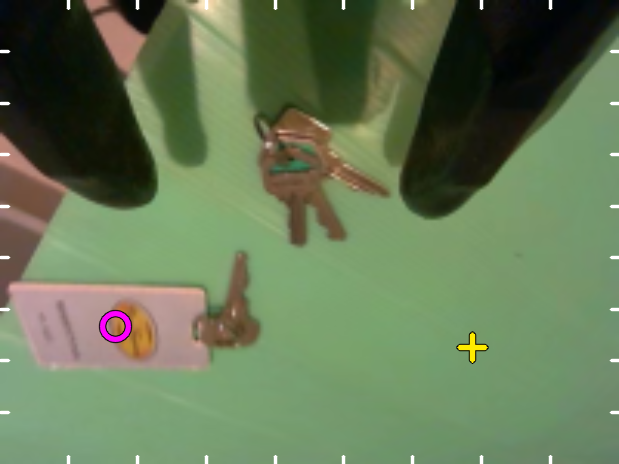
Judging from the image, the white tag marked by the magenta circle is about 8.0 centimeters long.
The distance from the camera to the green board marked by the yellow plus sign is 22.7 centimeters.
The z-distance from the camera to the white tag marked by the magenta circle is 19.2 centimeters.
